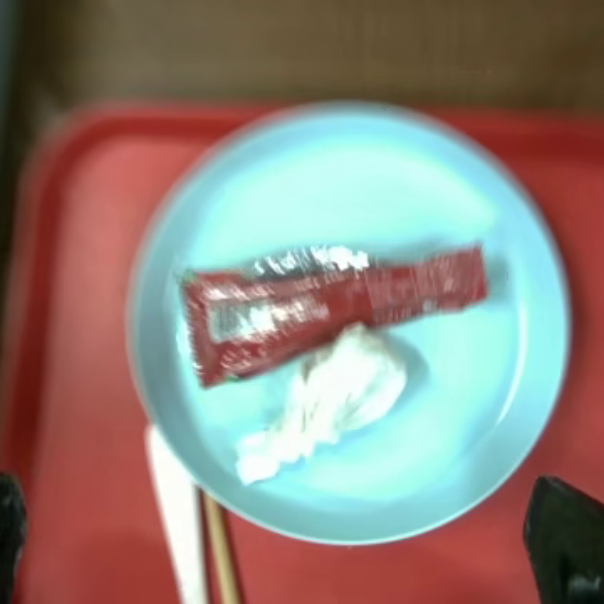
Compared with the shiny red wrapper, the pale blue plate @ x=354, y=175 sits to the right in the photo.
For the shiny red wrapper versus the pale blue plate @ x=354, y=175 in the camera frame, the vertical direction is down.
